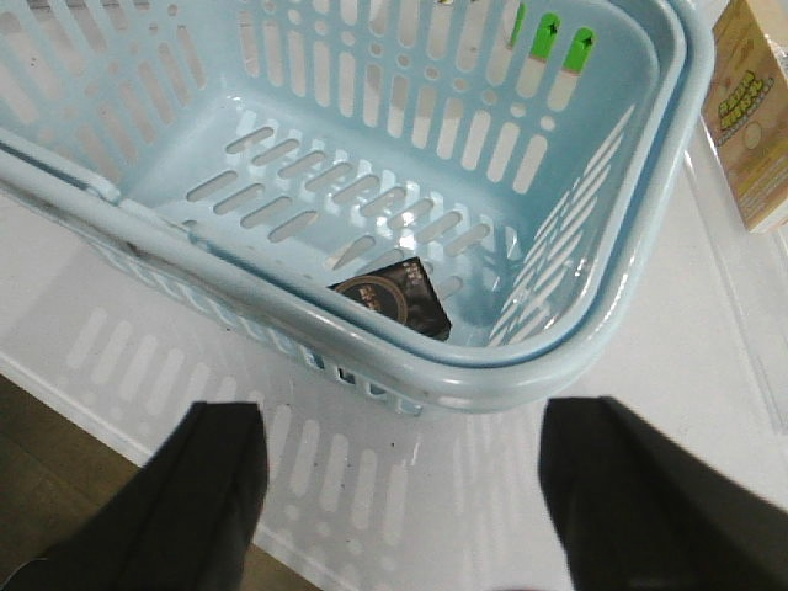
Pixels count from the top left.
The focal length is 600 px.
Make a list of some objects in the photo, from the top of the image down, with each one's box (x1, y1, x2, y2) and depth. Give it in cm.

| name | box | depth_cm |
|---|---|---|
| light blue plastic basket | [0, 0, 712, 412] | 43.6 |
| brown cardboard box | [703, 0, 788, 231] | 43.1 |
| small black box | [331, 257, 451, 340] | 36.7 |

